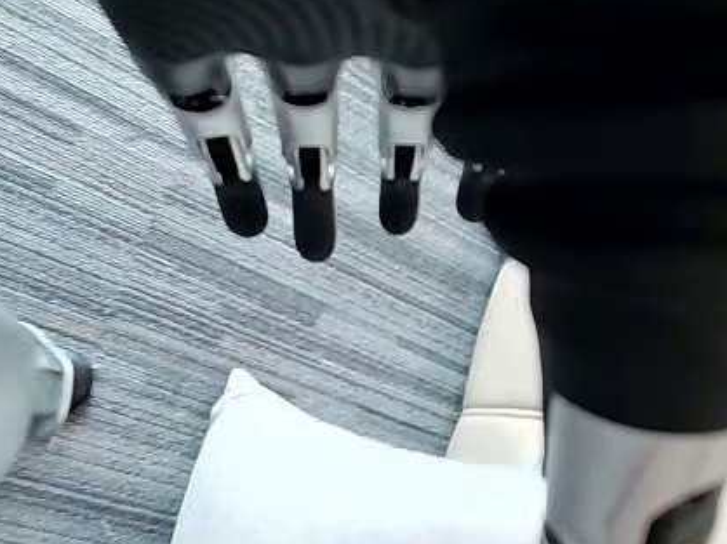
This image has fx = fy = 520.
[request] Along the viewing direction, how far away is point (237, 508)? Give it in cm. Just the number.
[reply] 40.3
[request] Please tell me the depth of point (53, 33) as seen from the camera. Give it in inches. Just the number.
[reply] 22.3
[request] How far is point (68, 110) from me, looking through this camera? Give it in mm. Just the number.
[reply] 552
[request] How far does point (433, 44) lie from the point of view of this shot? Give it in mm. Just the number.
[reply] 66
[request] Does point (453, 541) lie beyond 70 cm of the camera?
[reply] no
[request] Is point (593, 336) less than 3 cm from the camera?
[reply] no
